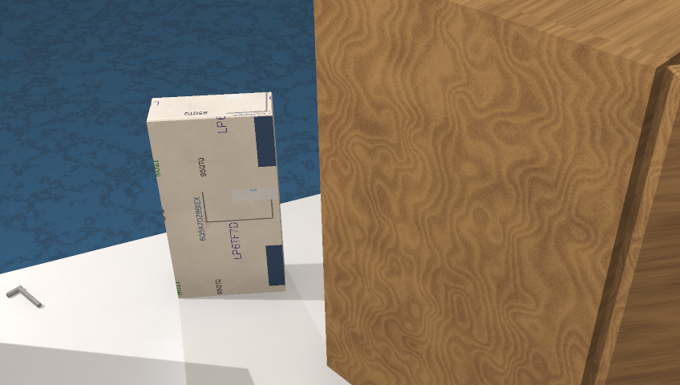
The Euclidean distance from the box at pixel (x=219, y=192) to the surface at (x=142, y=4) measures 311.0 cm.
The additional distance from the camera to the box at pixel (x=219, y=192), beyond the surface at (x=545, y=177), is 25.1 cm.
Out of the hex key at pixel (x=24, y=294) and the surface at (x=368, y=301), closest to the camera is the surface at (x=368, y=301).
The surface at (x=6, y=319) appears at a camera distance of 67.3 cm.
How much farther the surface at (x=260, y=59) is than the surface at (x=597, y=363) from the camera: 261.0 cm.
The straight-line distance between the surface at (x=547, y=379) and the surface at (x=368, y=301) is 14.3 cm.
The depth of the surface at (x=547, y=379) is 43.9 cm.
